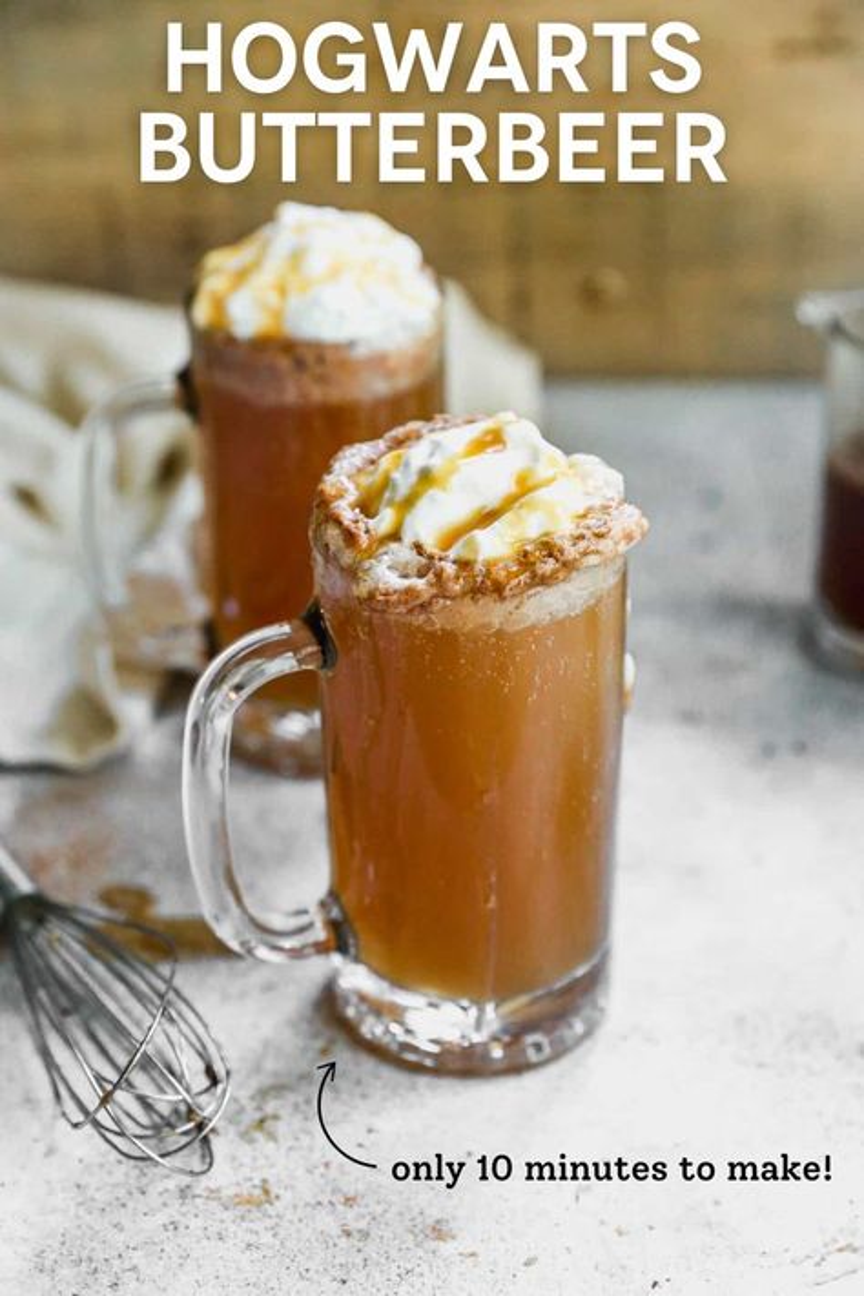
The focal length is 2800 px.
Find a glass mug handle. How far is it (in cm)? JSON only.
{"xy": [212, 790], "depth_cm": 72.7}
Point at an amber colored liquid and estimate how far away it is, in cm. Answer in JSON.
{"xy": [473, 793], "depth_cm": 70.1}
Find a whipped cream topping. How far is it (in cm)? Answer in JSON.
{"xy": [482, 489], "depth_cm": 68.7}
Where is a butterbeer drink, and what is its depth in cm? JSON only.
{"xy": [471, 731], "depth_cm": 69.3}
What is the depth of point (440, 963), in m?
0.73
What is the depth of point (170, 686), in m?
0.94
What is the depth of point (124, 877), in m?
0.83
